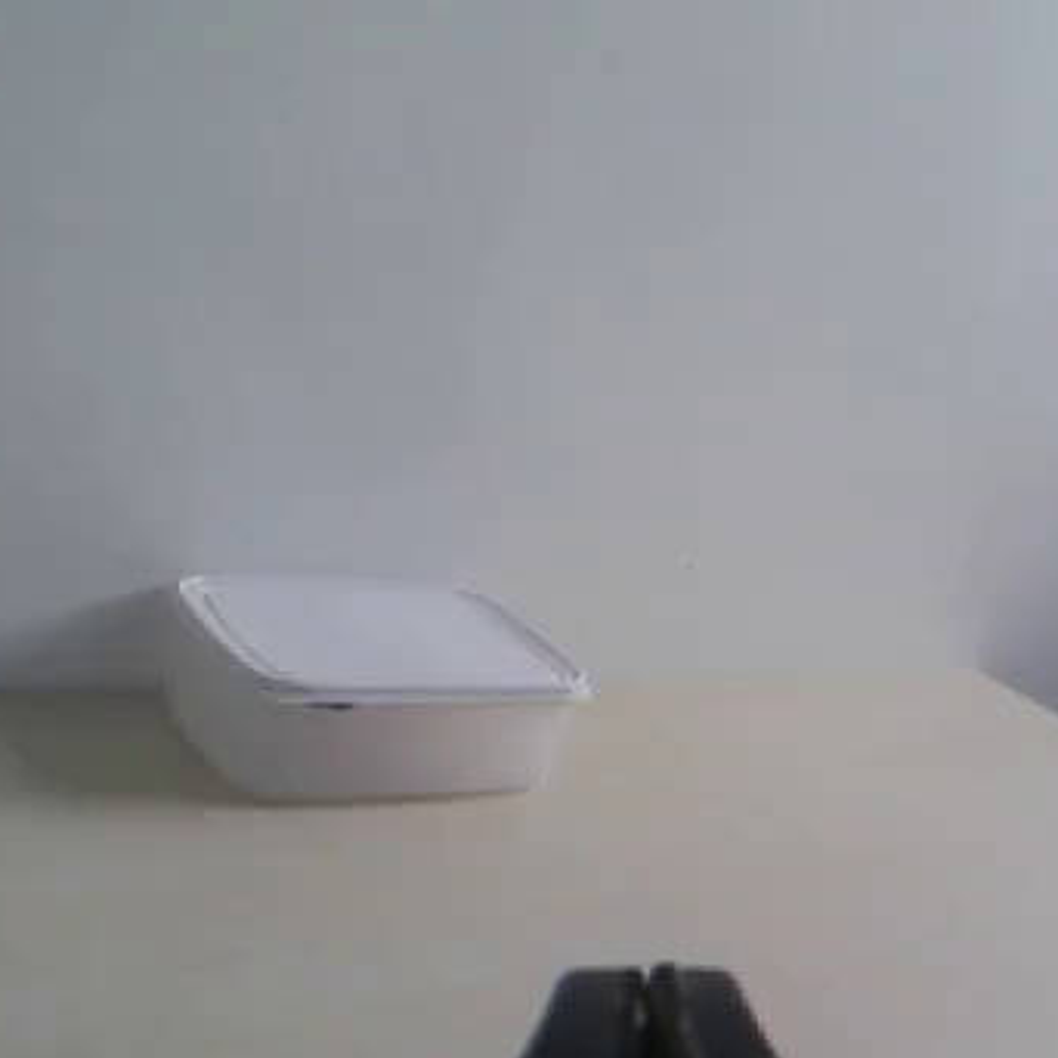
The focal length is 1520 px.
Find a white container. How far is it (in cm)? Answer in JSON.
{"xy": [323, 688], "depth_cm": 66.1}
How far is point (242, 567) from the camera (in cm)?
76.0
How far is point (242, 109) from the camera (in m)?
0.656
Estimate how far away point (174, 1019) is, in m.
0.527
